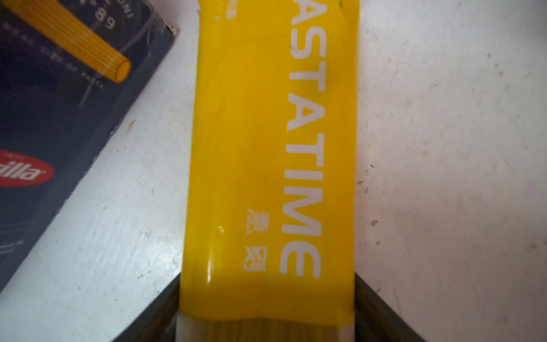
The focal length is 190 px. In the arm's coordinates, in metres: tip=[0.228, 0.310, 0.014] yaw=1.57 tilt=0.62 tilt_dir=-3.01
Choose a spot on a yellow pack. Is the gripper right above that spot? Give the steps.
Yellow pack: at (268, 259)
Spot straight below the gripper: (260, 279)
Gap right in the picture ≈ 0.006 m
Gap up in the picture ≈ 0.015 m
Picture right, in the arm's axes = (cos(yaw), sin(yaw)) = (cos(1.57), sin(1.57)) = (0.001, 1.000)
Picture up, in the arm's axes = (-sin(yaw), cos(yaw)) = (-1.000, 0.001)
Move = gap right · picture right + gap up · picture up = 0.006 · (0.001, 1.000) + 0.015 · (-1.000, 0.001) = (-0.015, 0.006) m
New position = tip + move = (0.228, 0.310) + (-0.015, 0.006) = (0.213, 0.316) m
Distance to move = √((-0.015)² + 0.006²) = 0.016 m
Lined up (within 0.02 m)? 0.016 < 0.02, so yes
